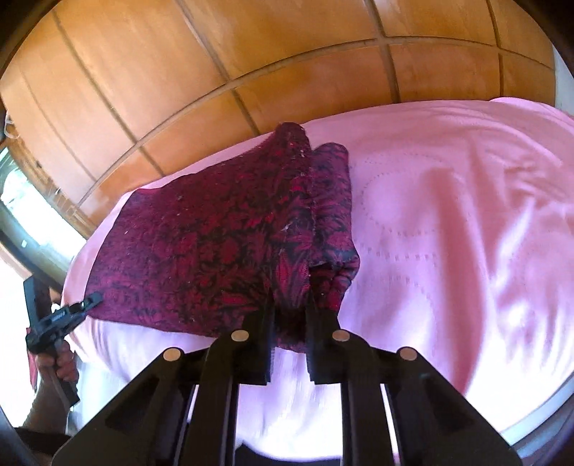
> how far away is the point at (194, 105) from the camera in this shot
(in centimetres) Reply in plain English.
The camera sees the point at (194, 105) at a depth of 46.3 centimetres.
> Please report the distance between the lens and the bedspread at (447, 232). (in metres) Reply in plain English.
Along the camera's viewing axis, the bedspread at (447, 232) is 0.192 metres out.
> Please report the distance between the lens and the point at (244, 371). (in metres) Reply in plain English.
The camera is separated from the point at (244, 371) by 0.070 metres.
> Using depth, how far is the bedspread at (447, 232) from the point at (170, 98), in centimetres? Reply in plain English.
The vector from the bedspread at (447, 232) to the point at (170, 98) has a length of 64.0 centimetres.
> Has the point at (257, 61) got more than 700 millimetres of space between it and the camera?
No
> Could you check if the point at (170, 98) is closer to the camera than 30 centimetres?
No
